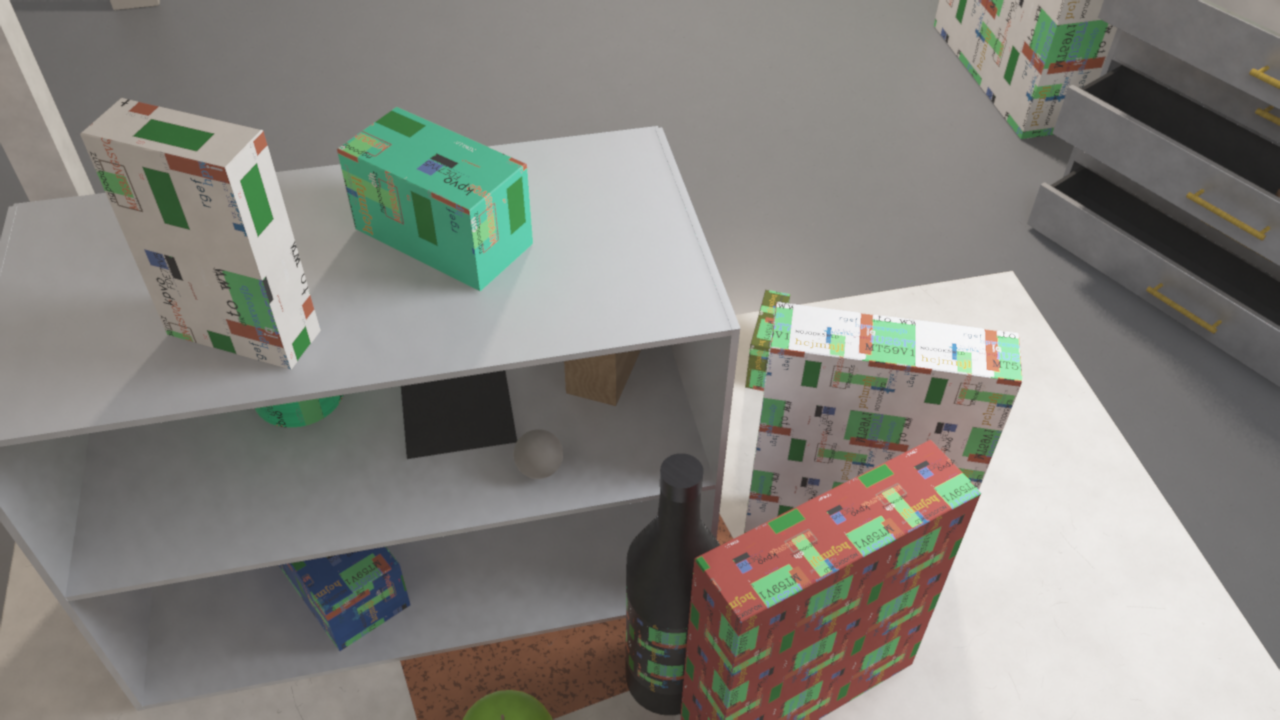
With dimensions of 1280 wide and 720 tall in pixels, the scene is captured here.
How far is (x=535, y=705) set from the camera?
0.901 m

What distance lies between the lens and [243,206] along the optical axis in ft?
2.098

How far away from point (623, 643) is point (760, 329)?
36.6cm

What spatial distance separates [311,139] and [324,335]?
6.374 feet

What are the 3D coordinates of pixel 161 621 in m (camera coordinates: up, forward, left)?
(-0.238, 1.011, 0.435)

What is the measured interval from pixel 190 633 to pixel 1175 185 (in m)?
1.798

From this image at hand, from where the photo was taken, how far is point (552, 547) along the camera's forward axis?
1.070 metres

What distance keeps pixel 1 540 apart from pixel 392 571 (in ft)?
3.896

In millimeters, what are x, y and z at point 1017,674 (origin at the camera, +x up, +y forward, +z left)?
(-281, 993, -337)

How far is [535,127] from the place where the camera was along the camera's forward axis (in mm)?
2601

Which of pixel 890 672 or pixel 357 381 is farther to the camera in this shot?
pixel 890 672

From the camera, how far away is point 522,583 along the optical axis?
1.043 m

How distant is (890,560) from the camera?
31.47 inches

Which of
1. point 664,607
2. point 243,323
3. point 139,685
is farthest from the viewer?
point 139,685

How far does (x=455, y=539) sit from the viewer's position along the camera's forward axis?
1.075 meters

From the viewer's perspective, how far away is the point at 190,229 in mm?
665

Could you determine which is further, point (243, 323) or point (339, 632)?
point (339, 632)
